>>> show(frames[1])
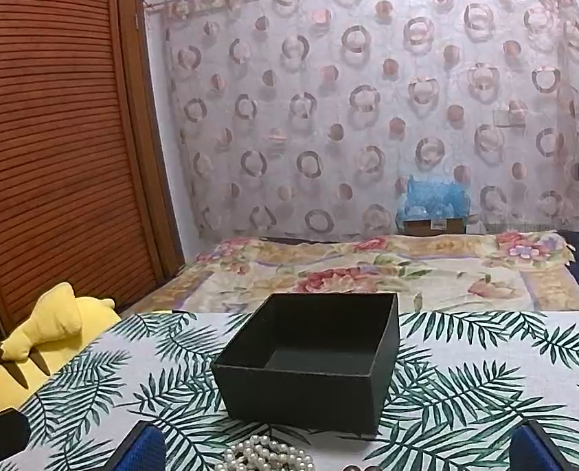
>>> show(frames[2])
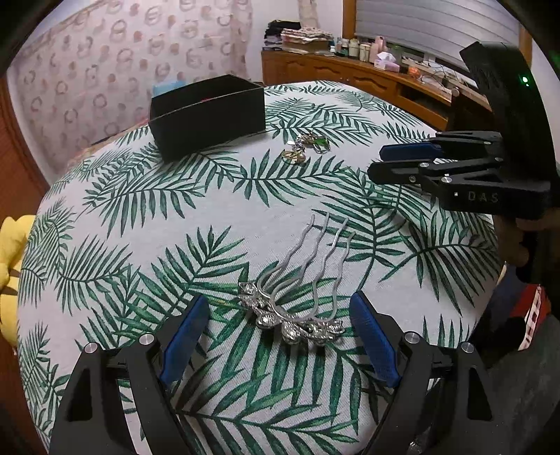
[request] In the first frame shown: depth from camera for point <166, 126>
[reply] 2.4 m.
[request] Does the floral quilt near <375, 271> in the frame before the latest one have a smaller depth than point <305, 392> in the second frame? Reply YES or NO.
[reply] NO.
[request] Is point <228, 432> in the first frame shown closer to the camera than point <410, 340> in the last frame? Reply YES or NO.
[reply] NO.
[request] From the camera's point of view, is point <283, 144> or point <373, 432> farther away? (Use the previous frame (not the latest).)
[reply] Point <283, 144>.
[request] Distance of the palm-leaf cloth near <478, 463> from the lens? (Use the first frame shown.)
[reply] 0.2 m.
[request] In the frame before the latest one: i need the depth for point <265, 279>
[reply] 1.4 m.
